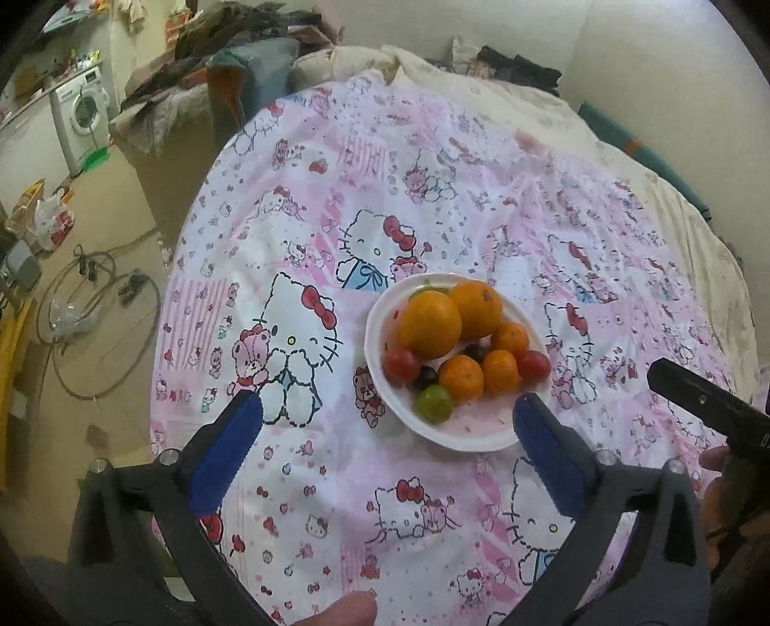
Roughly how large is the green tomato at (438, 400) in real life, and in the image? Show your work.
Actual span ~ 3.0 cm
Opposite edges: (422, 417), (448, 391)
Span in pixels = sqrt((448 - 422)**2 + (417 - 391)**2) = 37 px
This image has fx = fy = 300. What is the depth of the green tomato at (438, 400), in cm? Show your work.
Distance = focal length * actual span / span in pixels = 300 * 3.0 / 37 = 24.3 cm
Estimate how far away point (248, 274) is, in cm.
27.6
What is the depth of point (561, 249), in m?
0.423
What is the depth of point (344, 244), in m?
0.335
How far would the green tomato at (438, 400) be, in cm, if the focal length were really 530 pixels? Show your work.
Distance = focal length * actual span / span in pixels = 530 * 3.0 / 37 = 43.0 cm
